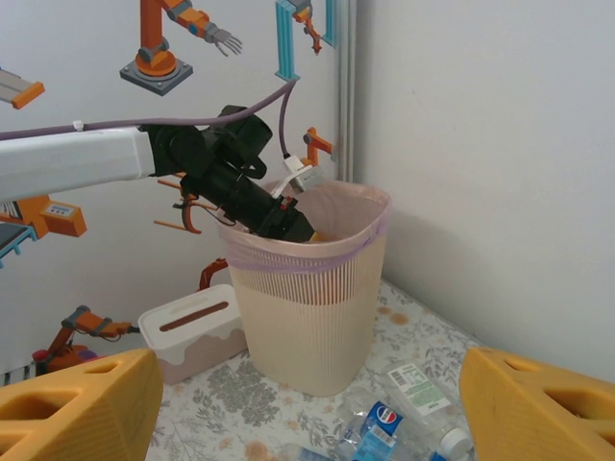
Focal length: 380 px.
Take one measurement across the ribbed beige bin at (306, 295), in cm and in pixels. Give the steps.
Real size: about 23.0 cm
Opposite edges: (232, 276), (377, 295)
Size in pixels = sqrt((377 - 232)^2 + (295 - 276)^2) = 146 px
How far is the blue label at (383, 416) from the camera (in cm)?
50.7
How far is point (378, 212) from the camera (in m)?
0.637
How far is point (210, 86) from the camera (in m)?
0.728
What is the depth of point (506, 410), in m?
0.074
